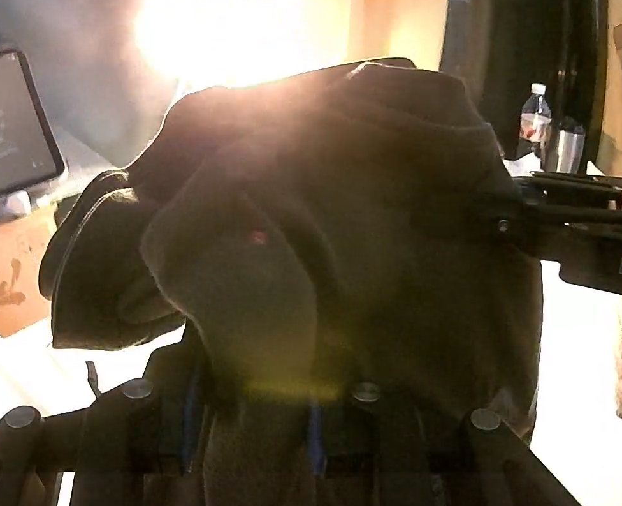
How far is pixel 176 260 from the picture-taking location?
8.8cm

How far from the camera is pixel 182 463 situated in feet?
0.216

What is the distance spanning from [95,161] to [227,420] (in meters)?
0.354

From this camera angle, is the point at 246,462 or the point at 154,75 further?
the point at 154,75

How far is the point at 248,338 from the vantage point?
8.8 centimetres

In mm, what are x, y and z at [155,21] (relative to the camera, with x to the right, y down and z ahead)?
(-162, -249, 344)

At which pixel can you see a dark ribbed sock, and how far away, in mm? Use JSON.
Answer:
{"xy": [321, 203], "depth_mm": 113}

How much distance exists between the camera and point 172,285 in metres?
0.087

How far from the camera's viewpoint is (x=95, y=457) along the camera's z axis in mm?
54

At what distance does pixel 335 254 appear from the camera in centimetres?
11.1

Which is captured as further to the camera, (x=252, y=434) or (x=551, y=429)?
(x=551, y=429)

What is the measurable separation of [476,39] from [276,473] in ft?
4.213

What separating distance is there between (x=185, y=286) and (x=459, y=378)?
4.00 inches

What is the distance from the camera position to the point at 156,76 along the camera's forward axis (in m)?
0.394

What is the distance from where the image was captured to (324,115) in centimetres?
11.8

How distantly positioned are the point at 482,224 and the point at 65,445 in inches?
5.67

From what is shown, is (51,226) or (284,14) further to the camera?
(284,14)

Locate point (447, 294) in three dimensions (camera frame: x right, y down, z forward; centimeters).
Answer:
(4.8, 1.5, 13.3)
